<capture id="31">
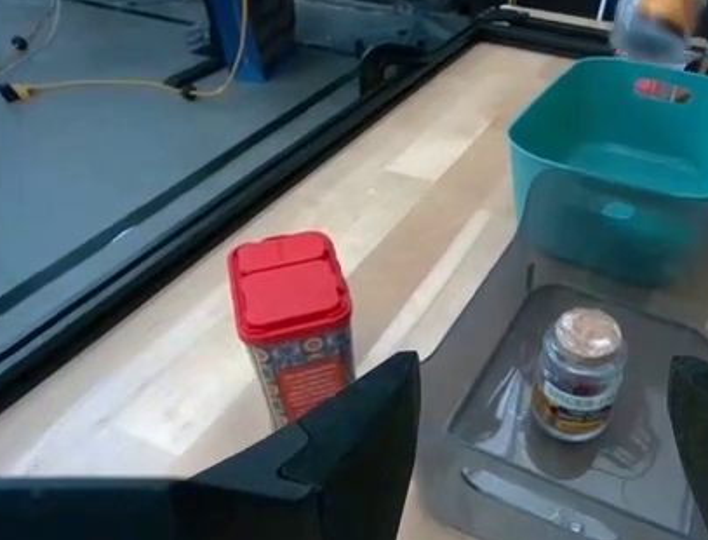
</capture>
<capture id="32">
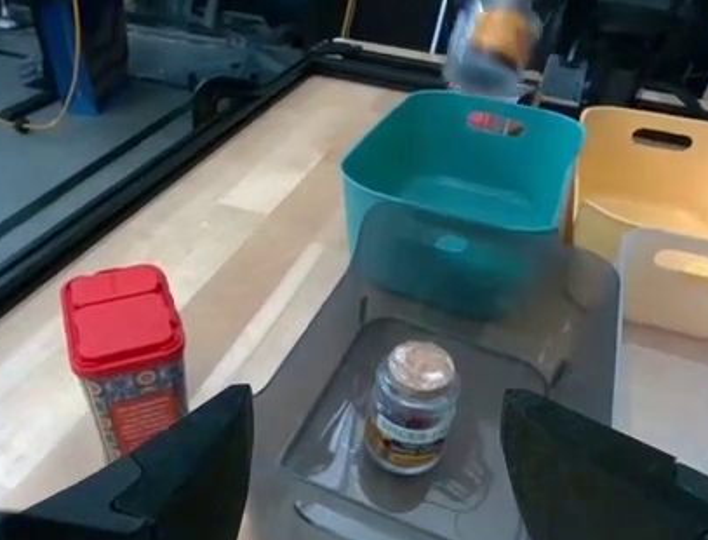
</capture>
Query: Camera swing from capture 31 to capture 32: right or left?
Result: Right.
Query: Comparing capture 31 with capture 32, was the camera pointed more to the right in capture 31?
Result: No.
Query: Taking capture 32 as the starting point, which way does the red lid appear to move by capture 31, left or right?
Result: Right.
